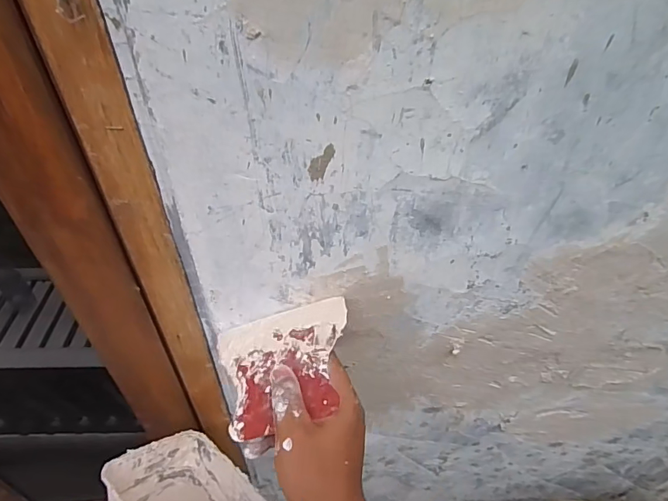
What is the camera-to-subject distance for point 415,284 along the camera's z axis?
400 mm

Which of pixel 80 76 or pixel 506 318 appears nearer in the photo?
pixel 80 76

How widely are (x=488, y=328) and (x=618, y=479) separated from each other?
63.0cm

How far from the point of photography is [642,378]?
0.56m

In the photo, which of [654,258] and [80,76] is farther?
[654,258]

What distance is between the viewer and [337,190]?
0.32 m

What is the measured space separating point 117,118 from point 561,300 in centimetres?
40.8

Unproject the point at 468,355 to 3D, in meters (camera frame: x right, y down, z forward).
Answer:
(0.147, 0.115, 0.488)

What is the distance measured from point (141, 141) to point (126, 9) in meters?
0.08

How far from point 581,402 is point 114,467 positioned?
1.877ft

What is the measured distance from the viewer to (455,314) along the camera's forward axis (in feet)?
1.44

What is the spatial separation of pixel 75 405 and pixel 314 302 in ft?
2.93

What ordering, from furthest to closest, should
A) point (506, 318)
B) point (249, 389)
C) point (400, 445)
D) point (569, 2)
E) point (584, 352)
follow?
point (400, 445), point (584, 352), point (506, 318), point (249, 389), point (569, 2)

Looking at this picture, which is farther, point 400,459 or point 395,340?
point 400,459

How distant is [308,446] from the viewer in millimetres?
317

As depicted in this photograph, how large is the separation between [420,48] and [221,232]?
187mm

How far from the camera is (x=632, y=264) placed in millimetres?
402

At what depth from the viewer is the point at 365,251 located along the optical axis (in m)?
0.37

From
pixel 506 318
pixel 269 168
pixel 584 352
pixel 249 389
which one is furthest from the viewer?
pixel 584 352

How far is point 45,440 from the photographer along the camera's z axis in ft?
3.66

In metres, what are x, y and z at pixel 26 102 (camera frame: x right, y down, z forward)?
(-0.184, -0.089, 0.267)

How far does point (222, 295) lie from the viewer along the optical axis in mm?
388

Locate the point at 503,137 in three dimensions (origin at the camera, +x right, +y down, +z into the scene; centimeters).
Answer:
(11.4, -7.6, 30.0)
